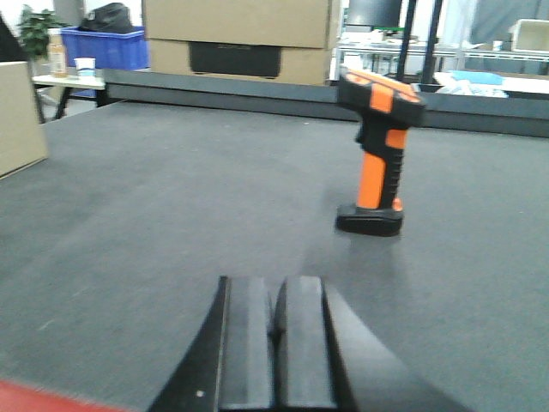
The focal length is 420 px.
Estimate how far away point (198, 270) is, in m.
0.41
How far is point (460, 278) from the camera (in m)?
0.42
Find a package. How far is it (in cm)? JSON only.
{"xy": [263, 63], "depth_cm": 109.8}
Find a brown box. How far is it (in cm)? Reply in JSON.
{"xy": [23, 148], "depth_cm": 66.1}
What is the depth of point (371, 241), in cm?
48.2
